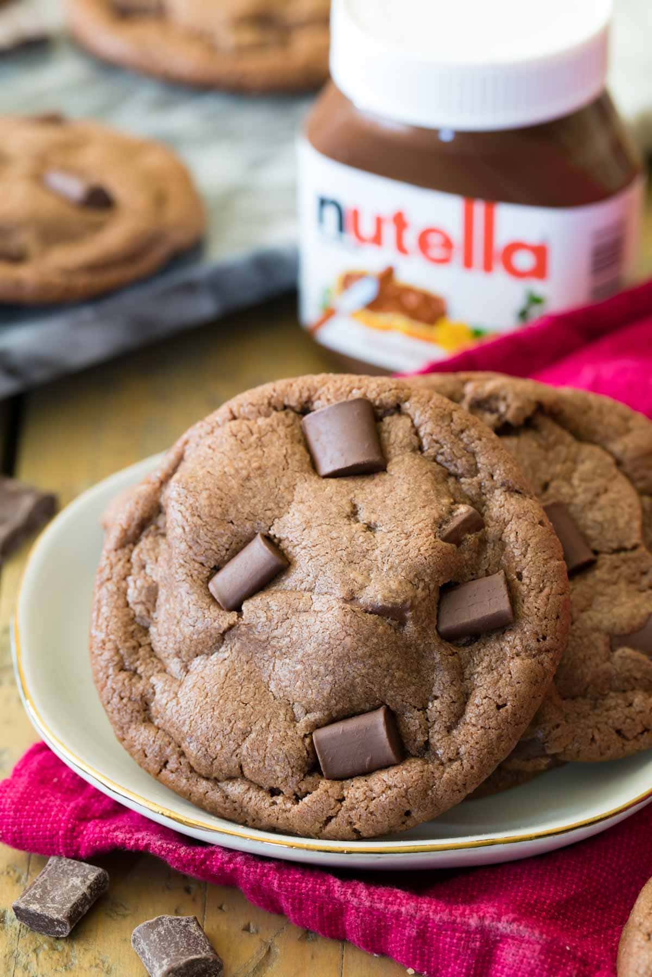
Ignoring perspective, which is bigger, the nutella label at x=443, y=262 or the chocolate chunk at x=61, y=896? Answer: The nutella label
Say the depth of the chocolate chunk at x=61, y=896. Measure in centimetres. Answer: 34.5 cm
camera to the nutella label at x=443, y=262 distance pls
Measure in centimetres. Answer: 45.6 cm
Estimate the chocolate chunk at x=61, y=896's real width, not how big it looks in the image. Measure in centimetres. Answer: 1.2 cm
